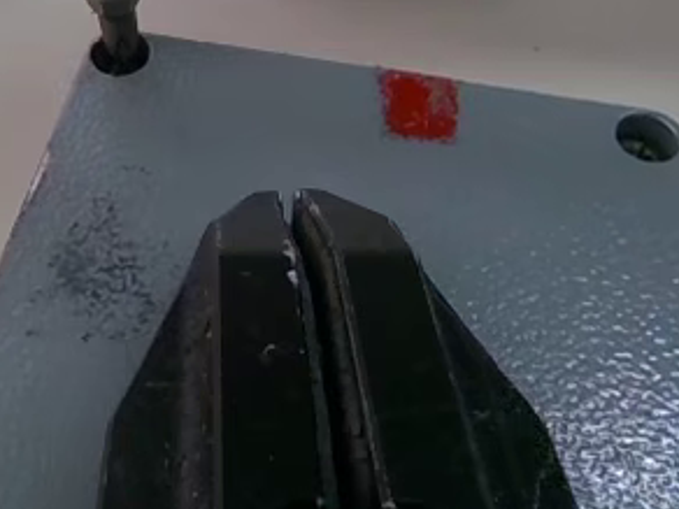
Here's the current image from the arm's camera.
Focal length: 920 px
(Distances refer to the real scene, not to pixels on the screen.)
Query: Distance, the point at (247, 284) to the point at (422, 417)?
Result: 2.0 centimeters
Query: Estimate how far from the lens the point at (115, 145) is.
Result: 10.6 centimeters
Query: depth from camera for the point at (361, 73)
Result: 11.6 centimeters
